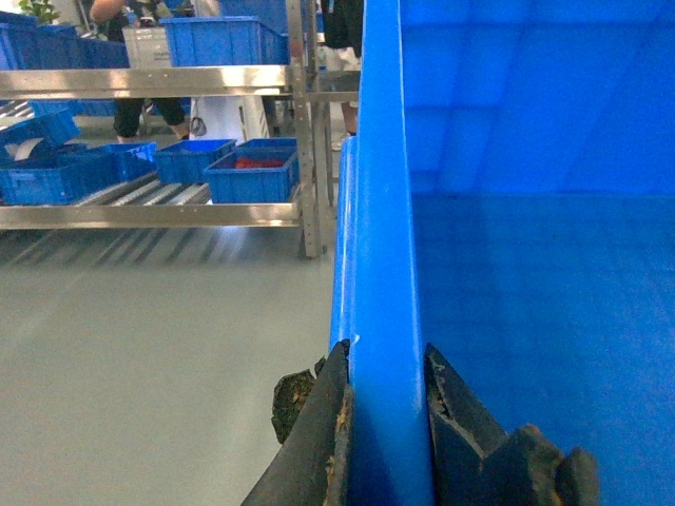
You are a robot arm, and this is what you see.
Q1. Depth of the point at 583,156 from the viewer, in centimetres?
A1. 28.8 cm

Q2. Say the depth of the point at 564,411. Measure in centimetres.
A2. 23.4 cm

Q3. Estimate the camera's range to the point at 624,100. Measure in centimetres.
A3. 24.7 cm

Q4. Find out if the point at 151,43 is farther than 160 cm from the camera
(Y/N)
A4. Y

